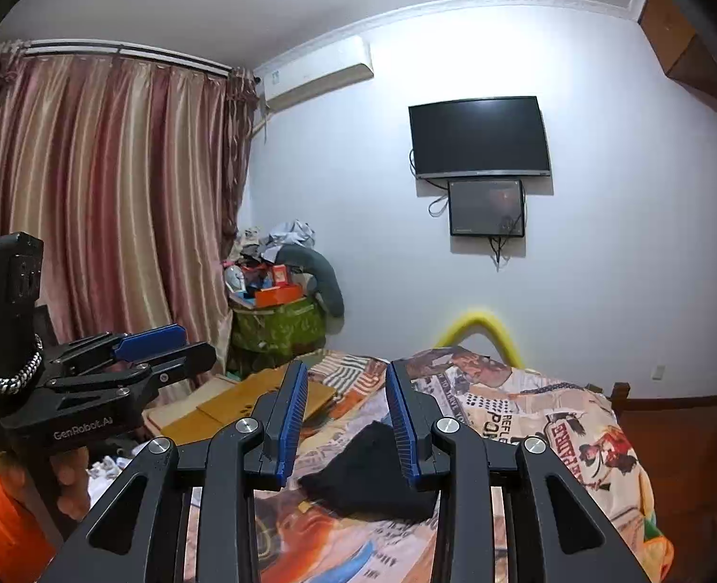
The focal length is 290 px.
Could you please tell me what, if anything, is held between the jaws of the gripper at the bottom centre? The gripper isn't holding anything between its jaws.
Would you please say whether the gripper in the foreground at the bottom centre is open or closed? It is open.
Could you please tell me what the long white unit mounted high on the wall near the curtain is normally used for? Cooling or heating the room
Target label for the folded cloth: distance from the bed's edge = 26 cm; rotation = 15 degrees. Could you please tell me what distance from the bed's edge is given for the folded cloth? The given distance from the bed's edge is 26 cm.
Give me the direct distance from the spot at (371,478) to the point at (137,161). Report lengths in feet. 6.3
